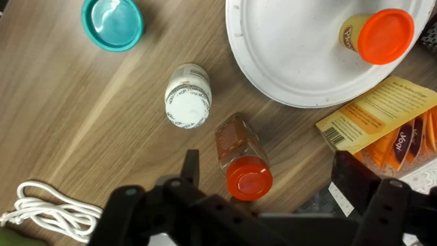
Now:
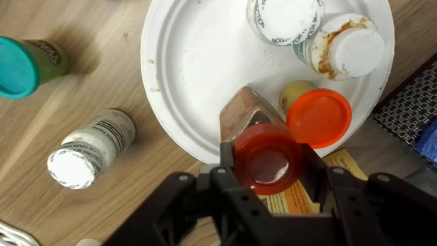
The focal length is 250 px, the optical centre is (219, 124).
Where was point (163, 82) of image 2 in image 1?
[244, 27]
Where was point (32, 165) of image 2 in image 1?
[104, 132]
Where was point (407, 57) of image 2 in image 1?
out of view
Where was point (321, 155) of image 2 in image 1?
[377, 82]
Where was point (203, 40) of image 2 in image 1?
out of view
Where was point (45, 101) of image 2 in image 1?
[120, 64]
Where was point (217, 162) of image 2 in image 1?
[290, 99]
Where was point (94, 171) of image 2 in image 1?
[208, 107]
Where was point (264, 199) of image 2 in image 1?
[331, 128]
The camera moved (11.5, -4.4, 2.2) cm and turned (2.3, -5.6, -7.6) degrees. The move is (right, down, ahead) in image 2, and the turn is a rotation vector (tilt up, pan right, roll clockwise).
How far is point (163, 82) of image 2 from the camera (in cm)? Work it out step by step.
In image 1: (244, 27)
Lens distortion: small
Without the rotation = (244, 27) rotated by (-2.3, 5.6, 7.6) degrees = (280, 43)
Parallax in x = 280 − 163 = 117 px
Pixels from centre = 280 − 219 = 61 px
Depth = (focal length × move right − pixels from centre × move ahead) / parallax = (250 × 11.5 − 61 × 2.2) / 117 = (2875 − 134.2) / 117 = 2740.8 / 117 = 23.4 cm
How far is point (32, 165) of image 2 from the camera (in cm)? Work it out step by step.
In image 1: (104, 132)
Lens distortion: small
Without the rotation = (104, 132) rotated by (-2.3, 5.6, 7.6) degrees = (132, 128)
Parallax in x = 132 − 32 = 100 px
Pixels from centre = 132 − 219 = -87 px
Depth = (focal length × move right − pixels from centre × move ahead) / parallax = (250 × 11.5 − (-87) × 2.2) / 100 = (2875 − (-191.4)) / 100 = 3066.4 / 100 = 30.7 cm
